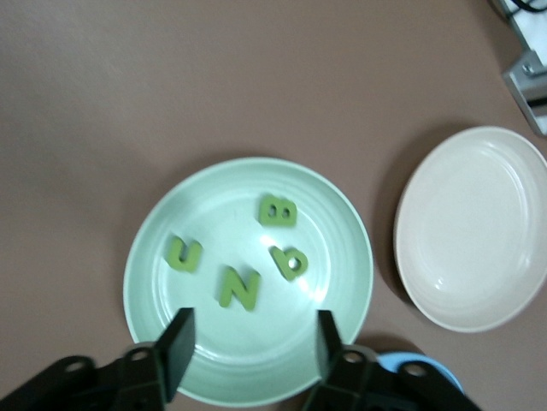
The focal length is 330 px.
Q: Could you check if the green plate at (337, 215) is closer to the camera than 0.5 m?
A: yes
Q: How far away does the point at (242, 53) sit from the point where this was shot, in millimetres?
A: I'd say 264 mm.
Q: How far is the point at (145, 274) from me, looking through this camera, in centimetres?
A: I'd say 24.5 cm.
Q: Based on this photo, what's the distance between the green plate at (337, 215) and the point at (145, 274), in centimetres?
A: 15.9 cm
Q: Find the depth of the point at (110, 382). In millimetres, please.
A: About 106 mm.
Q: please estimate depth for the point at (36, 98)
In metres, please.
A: The point at (36, 98) sits about 0.229 m away.
